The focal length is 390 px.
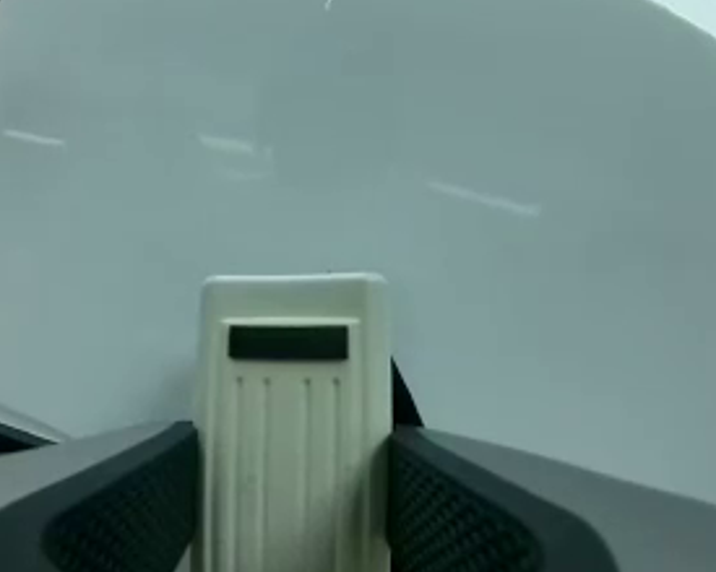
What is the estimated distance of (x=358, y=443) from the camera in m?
0.102

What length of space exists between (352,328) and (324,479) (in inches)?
1.64

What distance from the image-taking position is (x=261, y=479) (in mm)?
101

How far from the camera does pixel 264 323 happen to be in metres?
0.104

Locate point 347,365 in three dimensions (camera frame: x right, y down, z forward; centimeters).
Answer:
(-0.2, 2.1, 10.4)

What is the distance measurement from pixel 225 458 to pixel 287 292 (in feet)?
0.160

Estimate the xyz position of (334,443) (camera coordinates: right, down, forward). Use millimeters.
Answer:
(-5, 41, 101)

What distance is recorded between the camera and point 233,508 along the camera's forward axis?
0.324 feet

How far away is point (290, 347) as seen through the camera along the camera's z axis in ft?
0.340

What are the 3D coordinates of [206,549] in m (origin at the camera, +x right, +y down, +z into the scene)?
(-0.039, 0.074, 0.095)

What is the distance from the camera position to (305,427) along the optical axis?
0.102 metres

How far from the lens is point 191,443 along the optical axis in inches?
3.77

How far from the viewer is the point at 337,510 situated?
10.3 cm

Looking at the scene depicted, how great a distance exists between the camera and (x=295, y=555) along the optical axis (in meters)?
0.098
